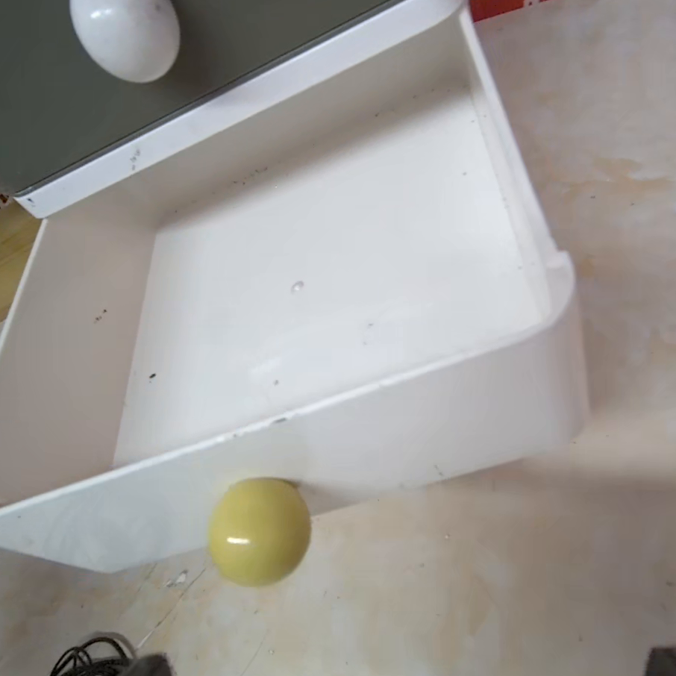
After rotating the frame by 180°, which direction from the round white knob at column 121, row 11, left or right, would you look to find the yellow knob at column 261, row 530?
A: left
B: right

A

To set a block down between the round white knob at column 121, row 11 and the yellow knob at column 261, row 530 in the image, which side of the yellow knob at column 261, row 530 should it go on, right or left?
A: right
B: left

B

